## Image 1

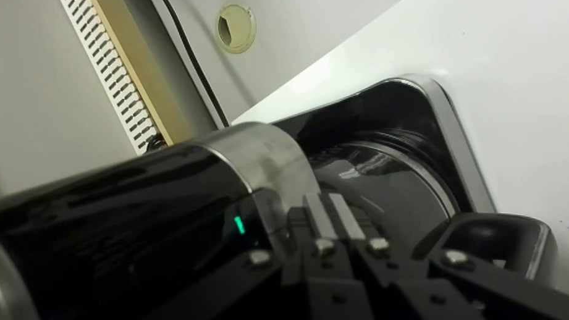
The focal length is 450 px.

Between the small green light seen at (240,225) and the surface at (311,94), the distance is 31.3 cm.
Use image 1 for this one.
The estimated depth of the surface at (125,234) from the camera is 12.5 cm.
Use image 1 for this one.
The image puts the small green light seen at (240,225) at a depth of 15.6 cm.
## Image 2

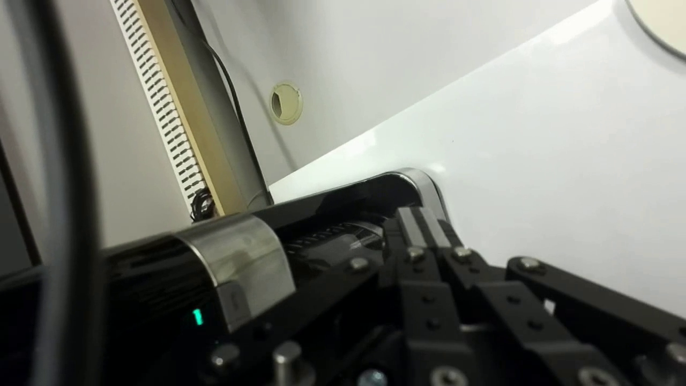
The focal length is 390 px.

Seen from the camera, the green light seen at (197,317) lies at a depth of 15.7 cm.
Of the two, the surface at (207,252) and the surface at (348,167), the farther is the surface at (348,167).
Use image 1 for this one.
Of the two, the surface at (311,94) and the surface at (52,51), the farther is the surface at (52,51).
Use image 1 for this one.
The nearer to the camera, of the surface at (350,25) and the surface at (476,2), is the surface at (476,2).
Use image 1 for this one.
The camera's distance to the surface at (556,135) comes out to 35.7 cm.
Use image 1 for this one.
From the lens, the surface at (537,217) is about 37.6 cm away.
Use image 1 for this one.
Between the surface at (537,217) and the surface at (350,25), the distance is 30.0 cm.
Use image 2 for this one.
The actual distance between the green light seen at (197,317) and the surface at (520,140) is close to 30.1 cm.
